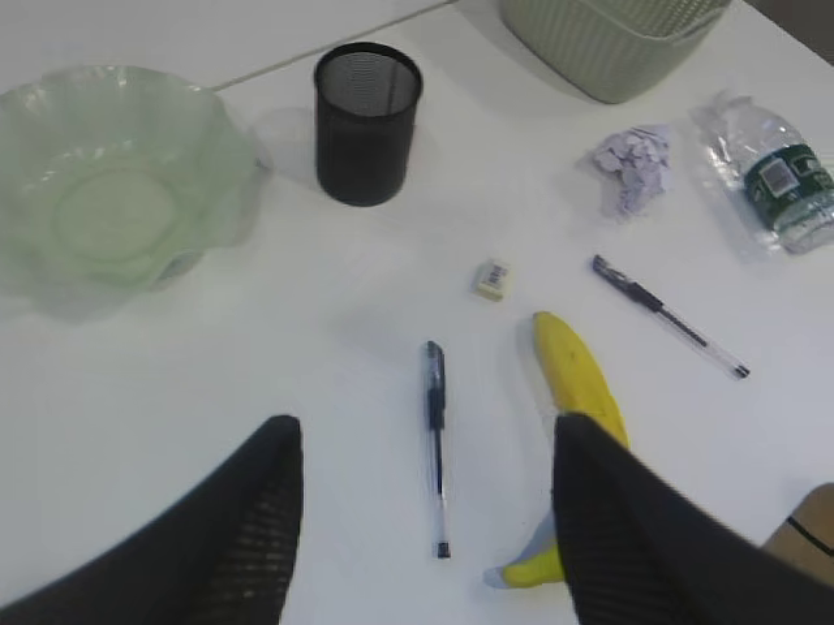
Query: For the longest reach from an image edge to the banana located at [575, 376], should the arm enter from the right or left edge?
A. right
B. left
Result: B
Query: If the banana switched sides relative to the gripper, would it end up on the camera's left?
A. no
B. yes
Result: B
